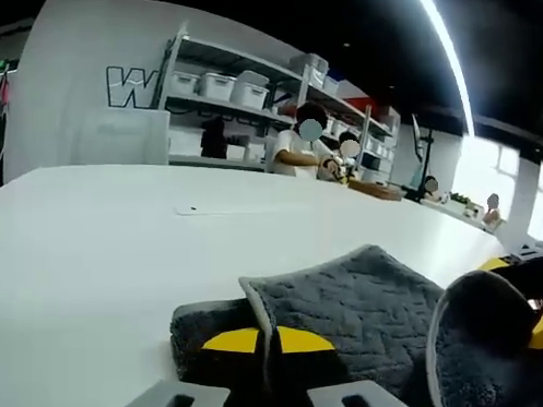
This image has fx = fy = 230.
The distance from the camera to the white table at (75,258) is 16.2cm.
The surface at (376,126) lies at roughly 361.0cm from the camera.
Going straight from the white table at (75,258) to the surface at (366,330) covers 26.6cm.
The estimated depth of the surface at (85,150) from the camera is 72.4cm.
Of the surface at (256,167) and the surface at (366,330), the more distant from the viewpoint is the surface at (256,167).
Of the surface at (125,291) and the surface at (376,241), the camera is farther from the surface at (376,241).
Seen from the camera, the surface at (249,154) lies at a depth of 258.2cm.
